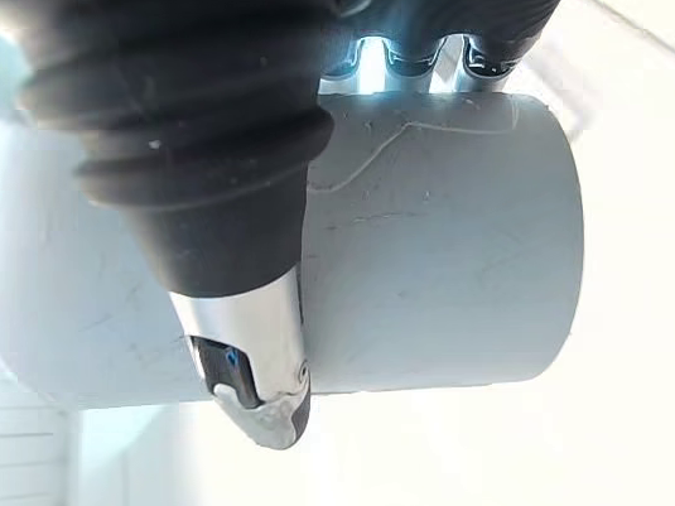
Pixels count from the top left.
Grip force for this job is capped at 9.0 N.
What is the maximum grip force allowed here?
9.0 N
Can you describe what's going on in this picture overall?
A robotic hand with dark parts and shiny silver fingers is positioned around a large, pale grey cylinder with scuffs on its surface. The surroundings are very bright and mostly washed out to white.
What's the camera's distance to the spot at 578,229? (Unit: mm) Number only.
96
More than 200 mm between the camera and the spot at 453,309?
no
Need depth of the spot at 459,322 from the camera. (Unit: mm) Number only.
91
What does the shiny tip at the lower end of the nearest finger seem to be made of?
It looks like it is made of silver-coloured metal.
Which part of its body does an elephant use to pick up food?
An elephant uses its trunk to pick up food.
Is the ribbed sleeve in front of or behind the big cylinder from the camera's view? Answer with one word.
Front
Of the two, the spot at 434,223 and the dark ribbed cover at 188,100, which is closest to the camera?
dark ribbed cover at 188,100
